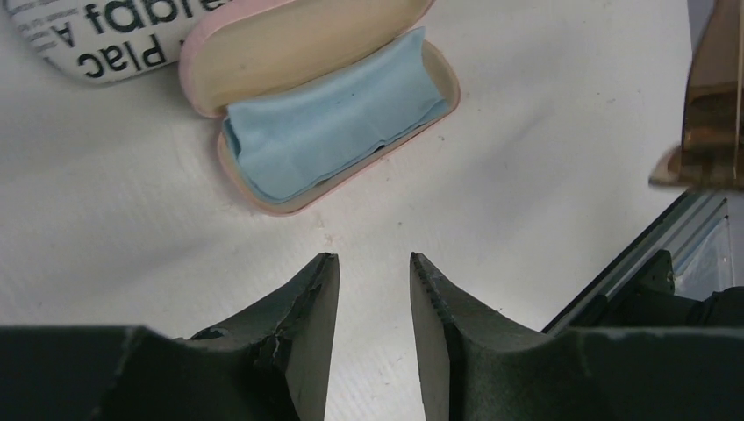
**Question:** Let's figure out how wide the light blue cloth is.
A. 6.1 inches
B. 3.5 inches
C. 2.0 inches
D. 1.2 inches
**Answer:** C

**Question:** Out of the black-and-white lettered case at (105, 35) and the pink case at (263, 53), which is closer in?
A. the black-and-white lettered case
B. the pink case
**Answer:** A

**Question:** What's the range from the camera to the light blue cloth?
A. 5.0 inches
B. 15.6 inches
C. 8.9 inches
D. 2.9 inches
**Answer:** C

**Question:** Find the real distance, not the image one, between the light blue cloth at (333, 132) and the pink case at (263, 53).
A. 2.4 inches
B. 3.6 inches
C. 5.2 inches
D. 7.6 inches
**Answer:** A

